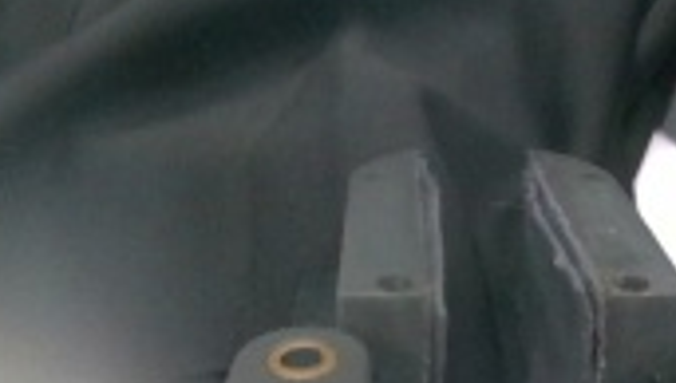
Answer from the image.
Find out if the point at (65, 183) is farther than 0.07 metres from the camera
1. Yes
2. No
1
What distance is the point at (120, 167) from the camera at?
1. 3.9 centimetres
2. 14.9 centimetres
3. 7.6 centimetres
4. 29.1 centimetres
2
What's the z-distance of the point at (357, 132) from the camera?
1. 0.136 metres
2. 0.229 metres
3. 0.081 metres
1
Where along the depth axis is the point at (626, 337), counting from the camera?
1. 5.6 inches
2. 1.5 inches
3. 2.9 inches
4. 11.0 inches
3
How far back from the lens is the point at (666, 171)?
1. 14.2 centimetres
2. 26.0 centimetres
1
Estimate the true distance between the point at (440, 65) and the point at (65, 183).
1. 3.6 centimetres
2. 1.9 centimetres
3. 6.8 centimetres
3
